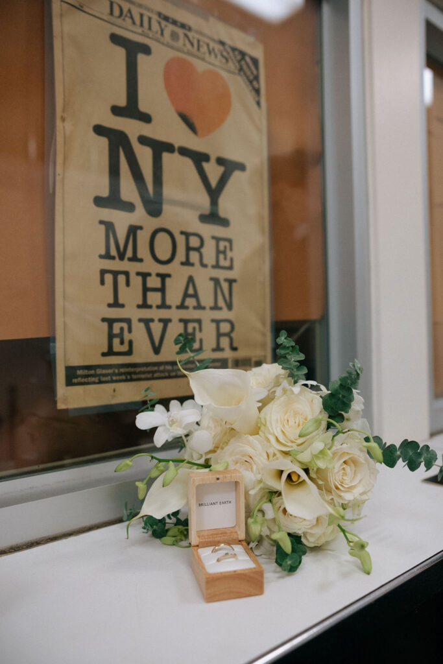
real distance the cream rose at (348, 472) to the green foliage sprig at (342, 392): 90 mm.
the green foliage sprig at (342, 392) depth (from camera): 613 mm.
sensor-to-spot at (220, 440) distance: 676 mm.
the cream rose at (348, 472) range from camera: 616 mm.
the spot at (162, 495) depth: 642 mm.
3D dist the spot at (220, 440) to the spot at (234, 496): 79 mm.
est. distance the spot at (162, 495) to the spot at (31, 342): 270 mm.
